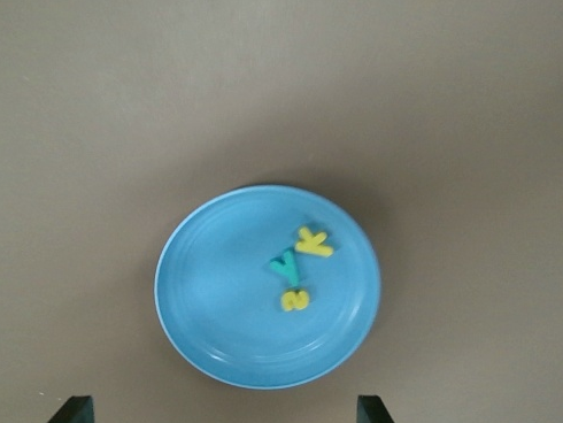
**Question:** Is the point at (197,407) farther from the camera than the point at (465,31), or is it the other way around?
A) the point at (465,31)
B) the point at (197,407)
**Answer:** B

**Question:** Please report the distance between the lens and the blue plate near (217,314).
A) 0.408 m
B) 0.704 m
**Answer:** A

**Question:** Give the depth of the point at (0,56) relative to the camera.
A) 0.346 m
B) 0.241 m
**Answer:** A

